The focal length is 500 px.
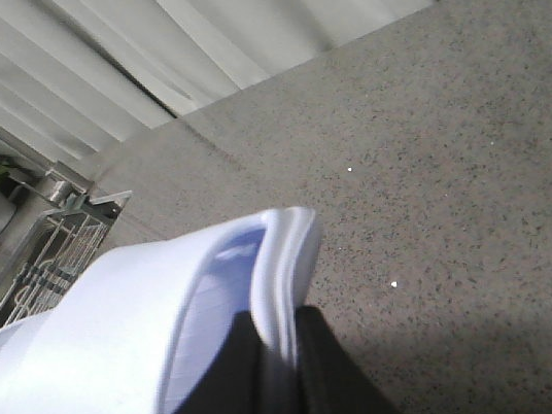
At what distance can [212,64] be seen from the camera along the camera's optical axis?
825mm

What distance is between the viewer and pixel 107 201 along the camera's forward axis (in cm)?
103.4

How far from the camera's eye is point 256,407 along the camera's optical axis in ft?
0.254

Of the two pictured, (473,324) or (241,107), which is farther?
(241,107)

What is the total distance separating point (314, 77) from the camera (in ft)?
2.209

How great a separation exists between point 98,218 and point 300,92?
60.3cm

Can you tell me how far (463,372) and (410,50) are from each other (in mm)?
366

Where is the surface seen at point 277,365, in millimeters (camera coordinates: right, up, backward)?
(0, -29, -92)

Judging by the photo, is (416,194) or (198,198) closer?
(416,194)

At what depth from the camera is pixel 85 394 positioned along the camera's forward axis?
5.28 inches

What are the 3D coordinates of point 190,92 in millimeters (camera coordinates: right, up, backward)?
(-153, 204, -902)

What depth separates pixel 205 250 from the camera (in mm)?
142

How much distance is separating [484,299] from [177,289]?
23.7 centimetres

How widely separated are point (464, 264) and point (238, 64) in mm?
547

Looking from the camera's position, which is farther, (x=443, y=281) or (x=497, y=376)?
(x=443, y=281)

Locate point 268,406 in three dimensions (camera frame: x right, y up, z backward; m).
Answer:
(-0.001, -0.032, -0.082)

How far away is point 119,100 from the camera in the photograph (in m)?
1.023

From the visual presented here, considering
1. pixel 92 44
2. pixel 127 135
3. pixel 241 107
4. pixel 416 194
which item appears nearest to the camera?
pixel 416 194

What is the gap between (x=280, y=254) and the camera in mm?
116

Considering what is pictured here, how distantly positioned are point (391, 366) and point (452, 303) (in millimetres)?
57

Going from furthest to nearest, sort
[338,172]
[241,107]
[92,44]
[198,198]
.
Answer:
[92,44] → [241,107] → [198,198] → [338,172]

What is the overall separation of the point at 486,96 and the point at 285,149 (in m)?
0.252

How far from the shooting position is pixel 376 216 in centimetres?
42.7
